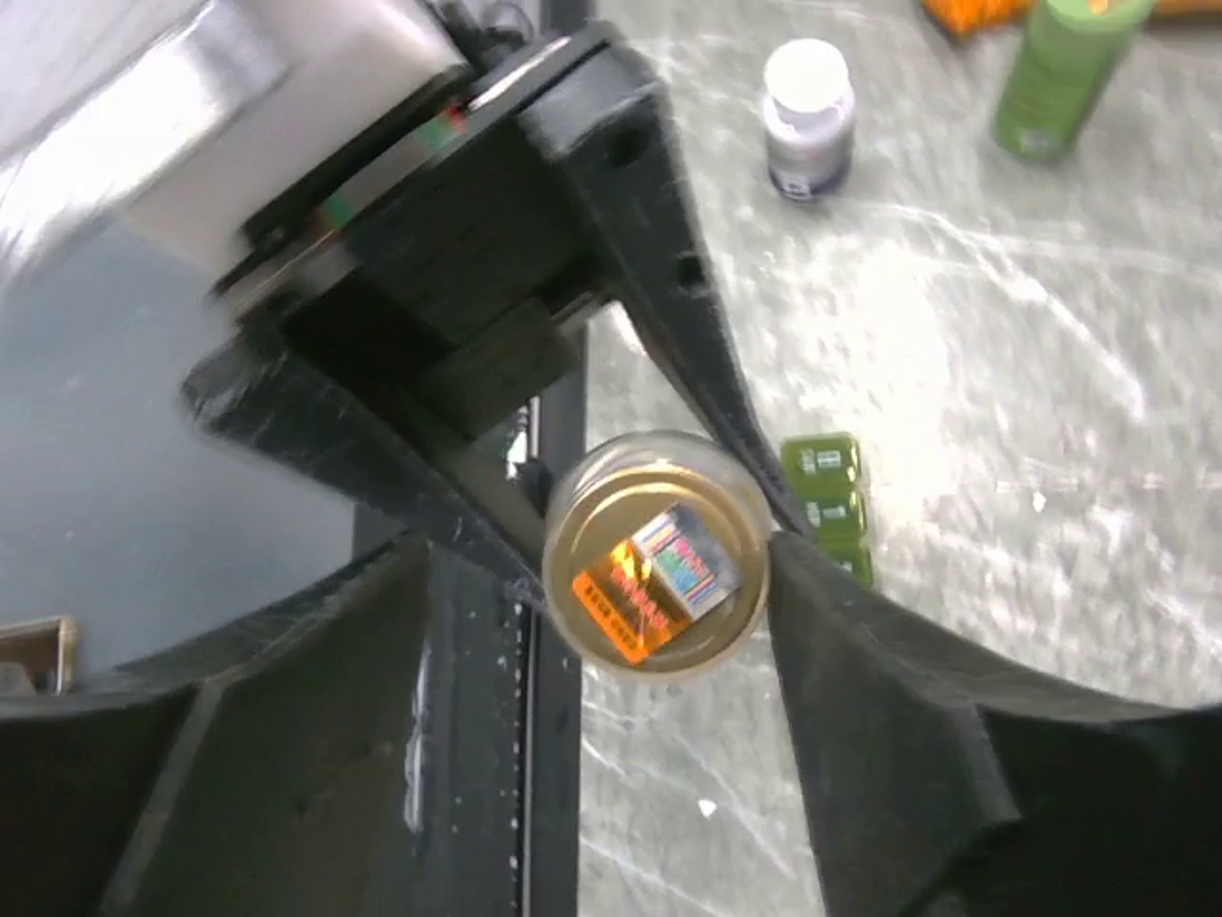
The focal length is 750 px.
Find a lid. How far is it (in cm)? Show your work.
Location: (804, 71)
Endpoints: (772, 99), (843, 57)
Size in pixels = sqrt((843 - 772)^2 + (99 - 57)^2) = 82 px
Physical size: about 4.1 cm
Distance from the camera = focal length * physical size / size in pixels = 750 * 4.1 / 82 = 37.5 cm
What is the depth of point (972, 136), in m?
0.452
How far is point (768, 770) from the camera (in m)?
0.405
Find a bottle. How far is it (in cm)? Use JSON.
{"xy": [1075, 42], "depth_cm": 35.3}
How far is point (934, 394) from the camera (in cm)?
42.6
